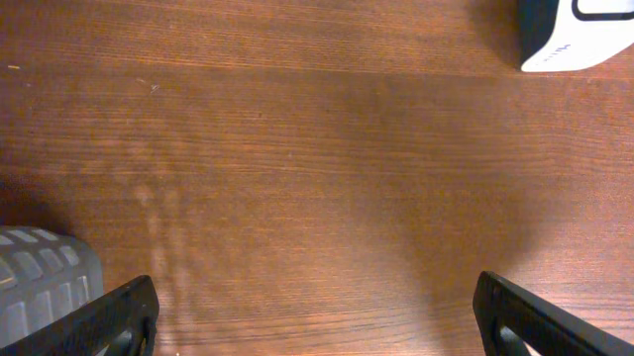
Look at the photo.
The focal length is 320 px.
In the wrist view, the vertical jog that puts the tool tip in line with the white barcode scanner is 0.07 m up.
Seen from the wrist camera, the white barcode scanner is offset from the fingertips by 0.24 m right.
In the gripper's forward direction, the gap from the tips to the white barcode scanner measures 0.25 m.
